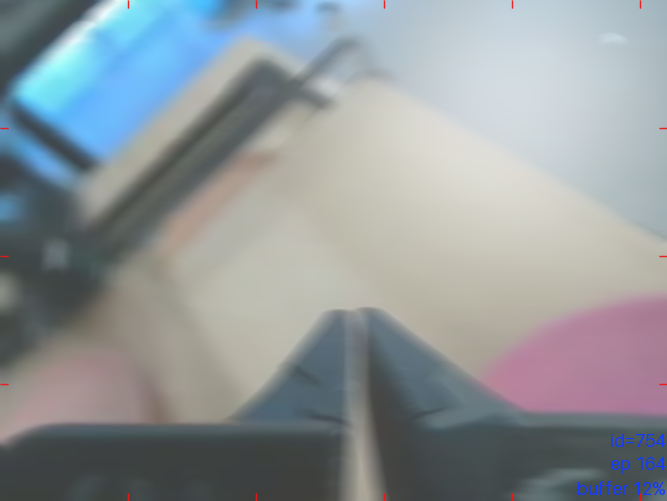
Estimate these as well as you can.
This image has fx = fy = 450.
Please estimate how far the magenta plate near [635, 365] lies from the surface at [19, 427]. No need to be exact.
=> 57 cm.
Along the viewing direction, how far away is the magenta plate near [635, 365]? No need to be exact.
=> 17 cm.
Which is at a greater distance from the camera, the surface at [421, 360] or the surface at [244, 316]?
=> The surface at [244, 316].
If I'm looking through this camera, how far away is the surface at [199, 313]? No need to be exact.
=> 27 cm.
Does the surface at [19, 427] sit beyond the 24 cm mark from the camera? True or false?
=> True.
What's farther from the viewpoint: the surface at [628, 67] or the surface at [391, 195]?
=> The surface at [628, 67].
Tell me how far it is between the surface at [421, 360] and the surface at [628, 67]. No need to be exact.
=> 147 cm.
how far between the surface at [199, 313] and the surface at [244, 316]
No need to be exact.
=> 3 cm.
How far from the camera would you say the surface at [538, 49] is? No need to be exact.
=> 136 cm.
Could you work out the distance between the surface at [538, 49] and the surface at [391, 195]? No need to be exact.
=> 136 cm.
